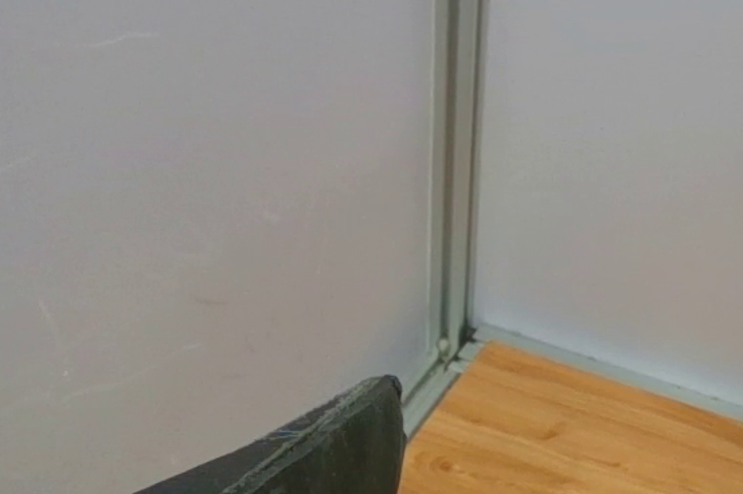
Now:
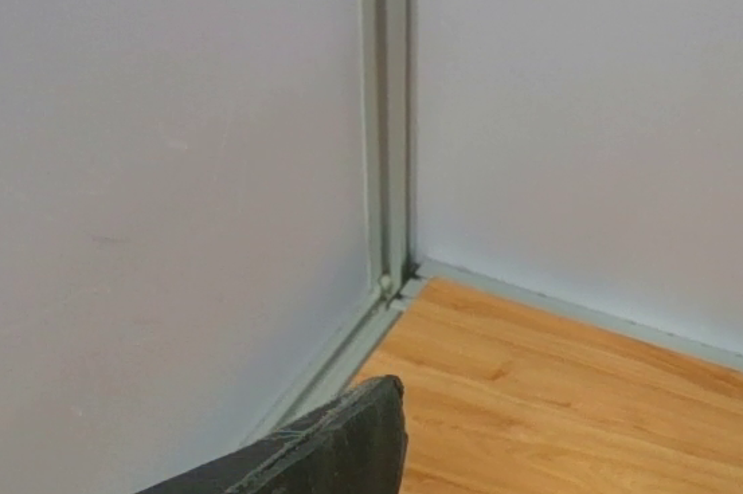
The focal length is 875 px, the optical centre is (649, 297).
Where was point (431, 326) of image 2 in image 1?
[488, 388]
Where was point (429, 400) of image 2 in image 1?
[484, 457]
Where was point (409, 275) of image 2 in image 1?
[466, 339]
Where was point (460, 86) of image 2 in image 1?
[520, 162]
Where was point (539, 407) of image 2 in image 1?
[590, 466]
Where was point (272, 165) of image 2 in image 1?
[349, 235]
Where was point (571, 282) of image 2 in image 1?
[620, 347]
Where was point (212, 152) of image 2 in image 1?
[299, 222]
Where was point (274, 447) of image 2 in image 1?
on the gripper
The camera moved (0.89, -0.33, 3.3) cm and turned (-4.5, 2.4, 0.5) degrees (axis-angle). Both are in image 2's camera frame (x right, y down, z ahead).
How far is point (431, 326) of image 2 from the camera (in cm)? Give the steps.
In image 1: (488, 388)
Lens distortion: small
Without the rotation = (488, 388) rotated by (4.5, -2.4, -0.5) degrees = (451, 321)
Parallax in x = 451 − 431 = 20 px
Pixels from centre = 451 − 649 = -198 px
Depth = (focal length × move right − pixels from centre × move ahead) ÷ parallax = (875 × 0.89 − (-198) × 3.3) ÷ 20 = (778.75 − (-653.4)) ÷ 20 = 1432.15 ÷ 20 = 71.6 cm
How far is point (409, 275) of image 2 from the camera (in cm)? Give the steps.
In image 1: (466, 339)
Lens distortion: small
Without the rotation = (466, 339) rotated by (4.5, -2.4, -0.5) degrees = (428, 272)
Parallax in x = 428 − 409 = 19 px
Pixels from centre = 428 − 649 = -221 px
Depth = (focal length × move right − pixels from centre × move ahead) ÷ parallax = (875 × 0.89 − (-221) × 3.3) ÷ 19 = (778.75 − (-729.3)) ÷ 19 = 1508.05 ÷ 19 = 79.4 cm
